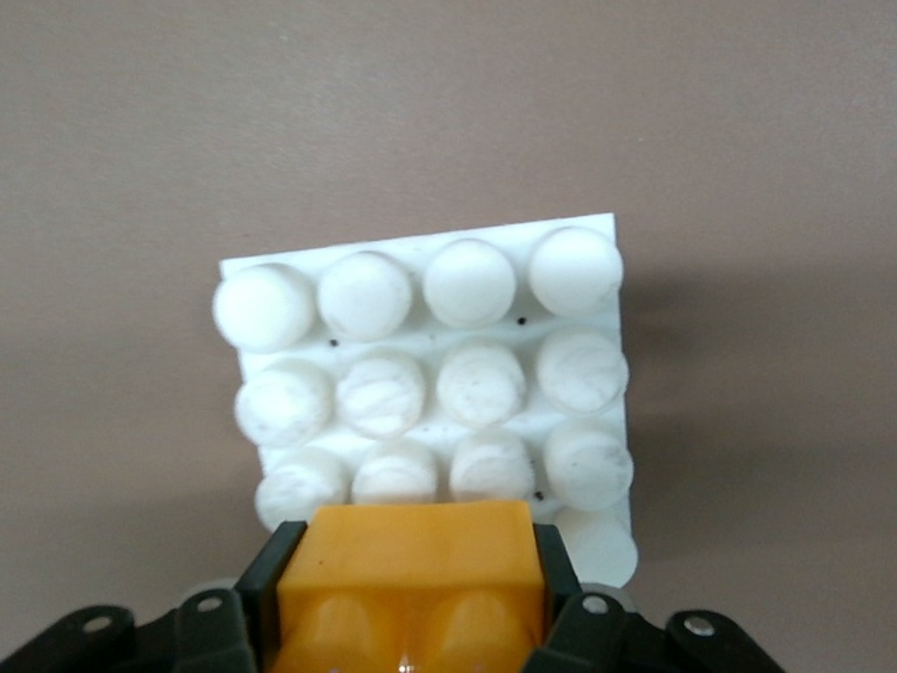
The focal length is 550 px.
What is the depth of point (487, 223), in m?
0.169
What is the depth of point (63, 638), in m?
0.099
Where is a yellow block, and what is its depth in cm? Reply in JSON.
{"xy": [390, 588], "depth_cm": 11.9}
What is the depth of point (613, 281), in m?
0.151
